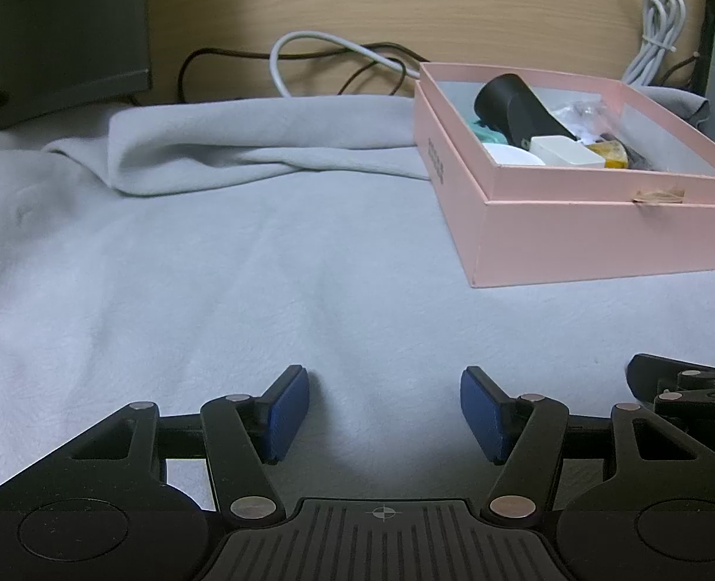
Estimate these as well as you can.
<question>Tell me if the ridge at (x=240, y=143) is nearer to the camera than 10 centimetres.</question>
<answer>nope</answer>
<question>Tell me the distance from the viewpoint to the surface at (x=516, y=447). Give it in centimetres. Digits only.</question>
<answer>7.9</answer>
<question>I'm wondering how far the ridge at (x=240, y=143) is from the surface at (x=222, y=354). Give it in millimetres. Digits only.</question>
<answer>193</answer>
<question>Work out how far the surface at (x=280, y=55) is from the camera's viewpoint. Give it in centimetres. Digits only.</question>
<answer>39.0</answer>
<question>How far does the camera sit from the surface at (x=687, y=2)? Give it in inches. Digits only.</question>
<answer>12.8</answer>
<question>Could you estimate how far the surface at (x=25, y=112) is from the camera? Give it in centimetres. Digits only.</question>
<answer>27.2</answer>
